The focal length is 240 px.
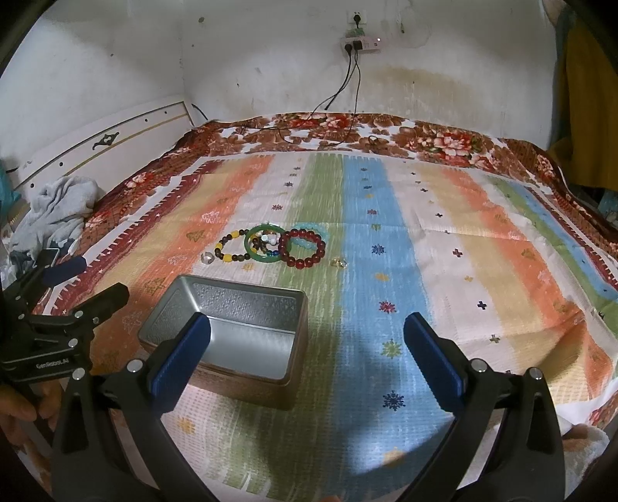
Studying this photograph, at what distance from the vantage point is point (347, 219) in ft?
1.44

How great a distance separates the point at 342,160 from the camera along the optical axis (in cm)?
69.6

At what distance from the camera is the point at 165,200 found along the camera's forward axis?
0.55 metres

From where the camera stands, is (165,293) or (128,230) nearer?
(165,293)

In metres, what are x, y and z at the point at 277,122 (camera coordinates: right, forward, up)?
(-0.153, 1.029, 0.615)

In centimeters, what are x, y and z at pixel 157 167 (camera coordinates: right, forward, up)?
(-58.9, 74.8, 32.1)

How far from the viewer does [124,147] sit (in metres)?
0.71

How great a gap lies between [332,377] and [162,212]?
52.2cm

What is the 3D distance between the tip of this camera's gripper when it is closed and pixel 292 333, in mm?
136

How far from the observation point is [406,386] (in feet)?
0.63

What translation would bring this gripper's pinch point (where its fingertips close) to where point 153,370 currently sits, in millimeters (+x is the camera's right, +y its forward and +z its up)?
(-55, -68, -5)

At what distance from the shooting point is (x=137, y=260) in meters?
0.35

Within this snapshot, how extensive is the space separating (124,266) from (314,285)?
13.62 inches

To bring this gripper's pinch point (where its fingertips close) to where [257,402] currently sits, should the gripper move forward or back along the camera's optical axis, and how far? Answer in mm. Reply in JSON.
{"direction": "forward", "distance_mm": 49}

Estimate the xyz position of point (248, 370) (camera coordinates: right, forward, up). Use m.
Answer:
(-0.064, 0.219, -0.125)

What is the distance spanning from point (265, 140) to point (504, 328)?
3.130 feet

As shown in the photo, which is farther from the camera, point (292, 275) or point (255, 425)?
point (292, 275)

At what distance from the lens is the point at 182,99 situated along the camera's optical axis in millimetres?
1007

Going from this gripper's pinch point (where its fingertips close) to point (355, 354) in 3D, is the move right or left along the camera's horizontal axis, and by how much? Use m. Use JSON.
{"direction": "right", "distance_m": 0.047}

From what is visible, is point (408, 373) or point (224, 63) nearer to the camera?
point (408, 373)

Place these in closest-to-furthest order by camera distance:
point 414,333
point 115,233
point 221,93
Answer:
point 414,333, point 115,233, point 221,93

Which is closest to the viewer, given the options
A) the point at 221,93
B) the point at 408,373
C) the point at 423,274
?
the point at 408,373

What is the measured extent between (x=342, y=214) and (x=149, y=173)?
74.0 centimetres

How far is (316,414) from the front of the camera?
0.18m

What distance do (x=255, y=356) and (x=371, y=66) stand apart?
3.914 ft

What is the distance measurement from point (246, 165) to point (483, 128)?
1153 millimetres

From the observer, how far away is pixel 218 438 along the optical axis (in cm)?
15.6
